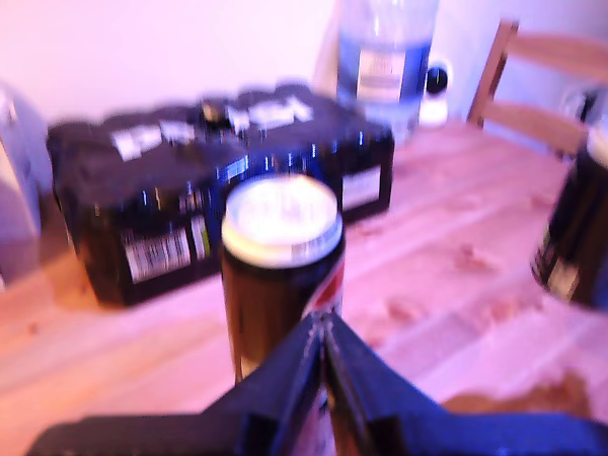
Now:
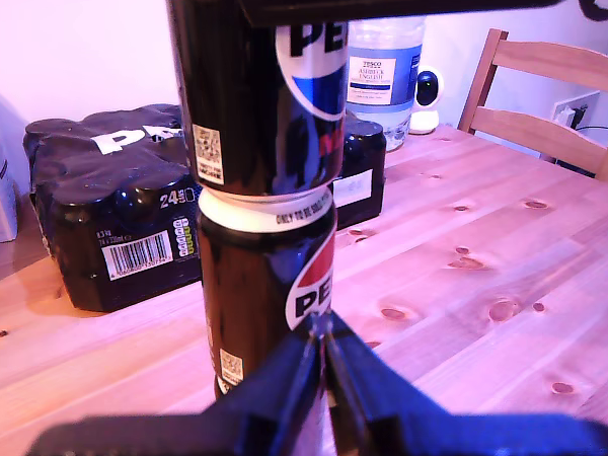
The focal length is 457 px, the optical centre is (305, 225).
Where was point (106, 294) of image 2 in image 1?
[129, 292]
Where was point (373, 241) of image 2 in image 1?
[381, 240]
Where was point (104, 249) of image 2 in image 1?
[127, 252]
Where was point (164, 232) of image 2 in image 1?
[183, 234]
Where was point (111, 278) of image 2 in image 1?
[134, 278]
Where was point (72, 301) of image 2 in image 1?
[97, 299]
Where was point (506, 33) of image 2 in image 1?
[516, 25]
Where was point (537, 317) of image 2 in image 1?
[537, 317]
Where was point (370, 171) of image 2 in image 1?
[379, 170]
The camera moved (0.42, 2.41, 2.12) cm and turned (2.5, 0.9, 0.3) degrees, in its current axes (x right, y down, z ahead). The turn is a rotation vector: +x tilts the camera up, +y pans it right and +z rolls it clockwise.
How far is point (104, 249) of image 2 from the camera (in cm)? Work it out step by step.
In image 1: (127, 252)
Lens distortion: small
Corrected for the turn = (127, 252) rotated by (-2.5, -0.9, -0.3) degrees = (118, 273)
Disparity in y = 273 - 249 = 24 px
Pixels from centre = 273 - 225 = 48 px
Depth = (focal length * move down - pixels from centre * move ahead) / disparity = (457 * 2.41 - 48 * 2.12) / 24 = (1101.37 - 101.76) / 24 = 999.61 / 24 = 41.7 cm
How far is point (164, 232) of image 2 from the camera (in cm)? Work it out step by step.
In image 1: (183, 234)
Lens distortion: small
Corrected for the turn = (183, 234) rotated by (-2.5, -0.9, -0.3) degrees = (175, 255)
Disparity in y = 255 - 232 = 23 px
Pixels from centre = 255 - 225 = 30 px
Depth = (focal length * move down - pixels from centre * move ahead) / disparity = (457 * 2.41 - 30 * 2.12) / 23 = (1101.37 - 63.6) / 23 = 1037.77 / 23 = 45.1 cm
